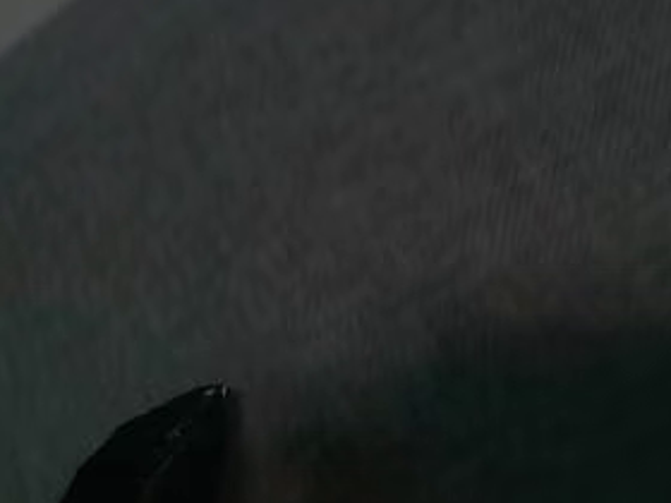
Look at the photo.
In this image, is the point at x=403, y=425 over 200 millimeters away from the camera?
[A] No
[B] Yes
A
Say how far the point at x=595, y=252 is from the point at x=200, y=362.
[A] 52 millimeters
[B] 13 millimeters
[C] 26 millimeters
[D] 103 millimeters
A
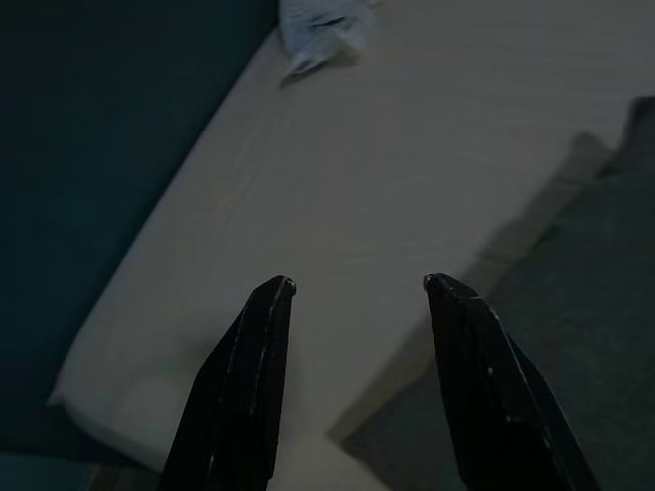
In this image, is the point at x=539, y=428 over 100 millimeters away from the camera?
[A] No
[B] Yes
A
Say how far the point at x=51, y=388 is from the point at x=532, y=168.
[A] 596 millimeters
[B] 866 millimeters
A
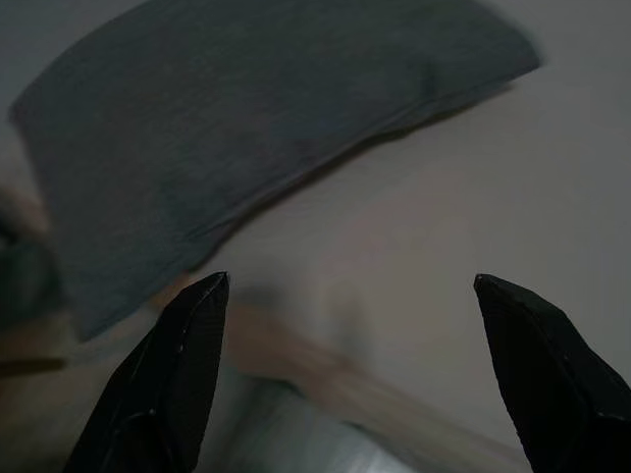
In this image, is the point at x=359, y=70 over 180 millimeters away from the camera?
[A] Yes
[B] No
A
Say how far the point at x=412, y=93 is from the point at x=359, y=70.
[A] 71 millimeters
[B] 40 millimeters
B
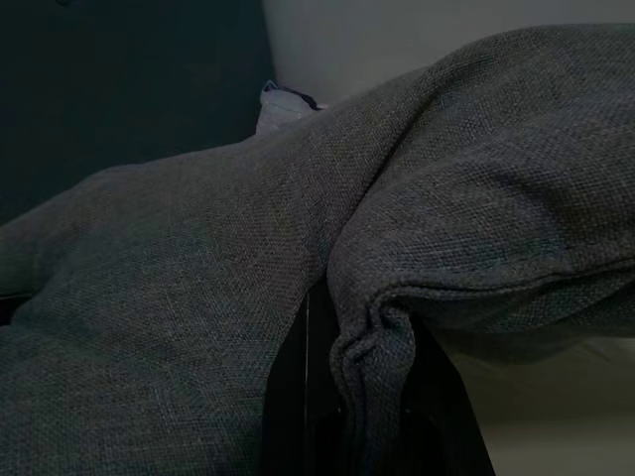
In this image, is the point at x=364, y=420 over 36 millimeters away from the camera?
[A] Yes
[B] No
A
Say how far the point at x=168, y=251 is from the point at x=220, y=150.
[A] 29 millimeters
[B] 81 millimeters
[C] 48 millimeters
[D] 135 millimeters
C
